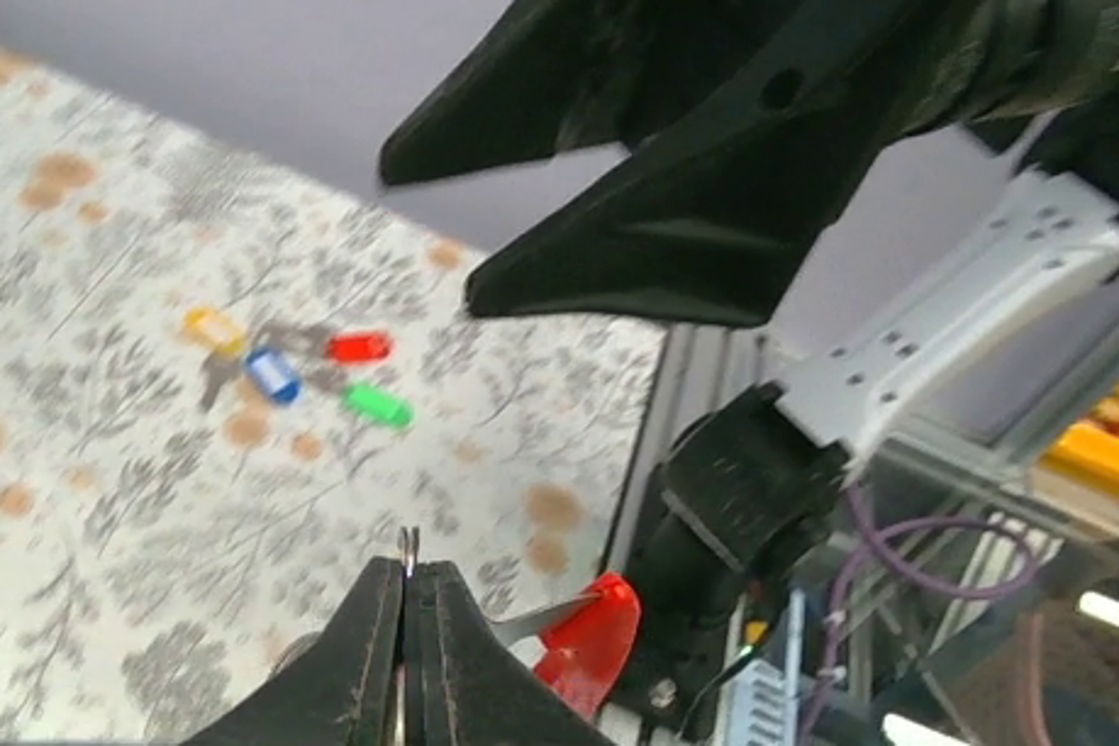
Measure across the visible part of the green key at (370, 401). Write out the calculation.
Real size ≈ 4.6 cm
Edge pixels: (348, 392), (410, 419)
Size in the image = √((410 − 348)² + (419 − 392)²) = 68 px
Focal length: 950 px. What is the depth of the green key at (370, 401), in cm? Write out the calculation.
Depth = focal length × real size ÷ size in the image = 950 × 4.6 ÷ 68 = 64.3 cm
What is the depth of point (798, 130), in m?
0.198
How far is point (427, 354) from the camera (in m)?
0.690
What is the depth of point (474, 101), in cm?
24.3
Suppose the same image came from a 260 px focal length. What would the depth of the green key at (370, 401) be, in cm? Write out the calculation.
Depth = focal length × real size ÷ size in the image = 260 × 4.6 ÷ 68 = 17.6 cm
